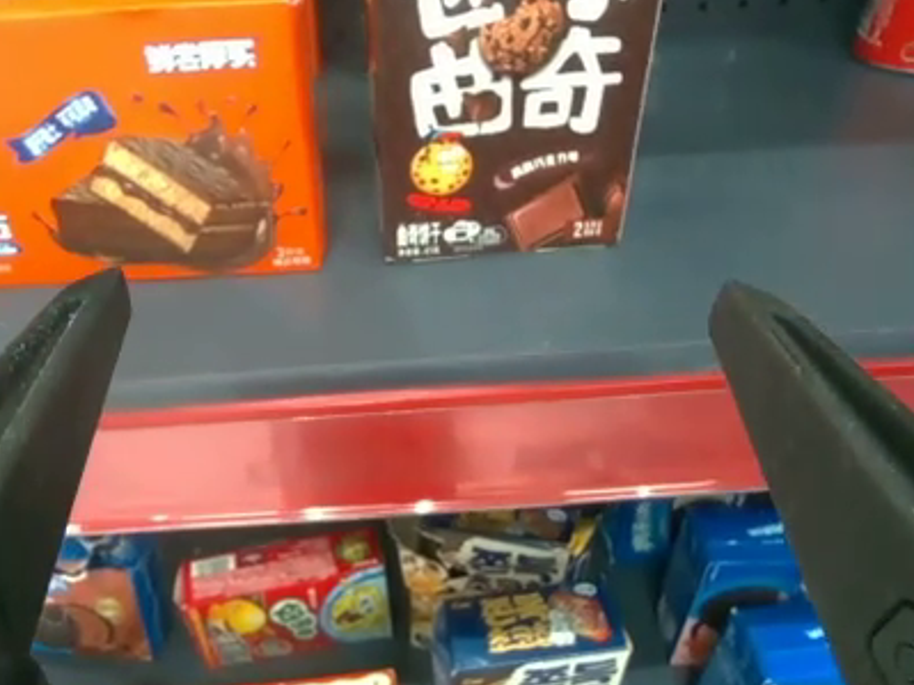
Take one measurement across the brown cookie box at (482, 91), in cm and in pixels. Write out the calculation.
Actual size ≈ 9.1 cm
Edge pixels: (372, 91), (644, 91)
Size in the image = 644 - 372 = 272 px
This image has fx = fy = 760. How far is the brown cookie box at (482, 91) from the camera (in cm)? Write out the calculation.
Depth = focal length × actual size / size in the image = 760 × 9.1 / 272 = 25.4 cm
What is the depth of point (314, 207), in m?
0.269
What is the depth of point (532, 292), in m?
0.265
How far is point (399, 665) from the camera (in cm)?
58.2
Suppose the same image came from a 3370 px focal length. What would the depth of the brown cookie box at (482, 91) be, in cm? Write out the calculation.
Depth = focal length × actual size / size in the image = 3370 × 9.1 / 272 = 112.7 cm
